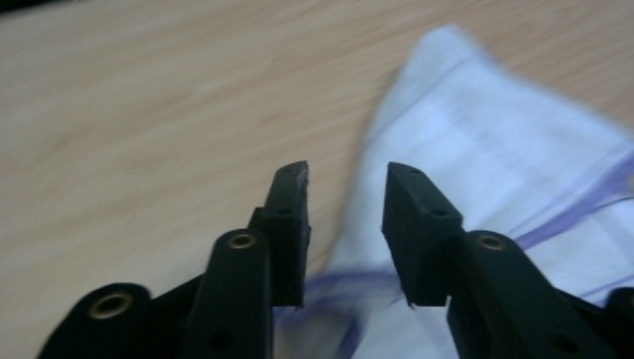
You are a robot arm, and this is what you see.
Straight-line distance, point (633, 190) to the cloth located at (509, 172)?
6.8 centimetres

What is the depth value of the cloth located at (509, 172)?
19.7 centimetres

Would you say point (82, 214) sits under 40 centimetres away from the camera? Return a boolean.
true

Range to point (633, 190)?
18.8 centimetres

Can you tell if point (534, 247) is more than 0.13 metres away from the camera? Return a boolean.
true

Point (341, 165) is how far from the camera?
20.5 centimetres

